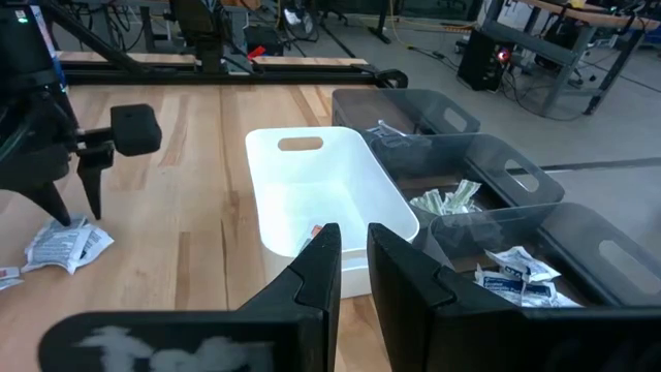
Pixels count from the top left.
Prompt: Give the 3D distance separating the surface at [79, 153] and the surface at [412, 131].
A. 8.0 centimetres B. 14.6 centimetres C. 26.8 centimetres D. 49.3 centimetres
Response: D

Prompt: Work out how far the surface at [79, 153] is from the camera's viewpoint.
A. 65.9 centimetres B. 7.3 centimetres C. 31.7 centimetres D. 15.2 centimetres
Response: C

Prompt: Quick sanity check: the surface at [189, 243] more than 20 centimetres out from the camera?
A. No B. Yes
Response: B

Prompt: Between the surface at [70, 126] and the surface at [500, 102], which is at greater depth?
A. the surface at [70, 126] B. the surface at [500, 102]
Response: B

Prompt: Of the surface at [106, 258] and the surface at [163, 116], which has the smaller depth?
A. the surface at [163, 116] B. the surface at [106, 258]
Response: B

Prompt: Guess how far the surface at [412, 131] is from the lens.
A. 114.2 centimetres B. 399.7 centimetres C. 213.7 centimetres D. 61.1 centimetres
Response: D

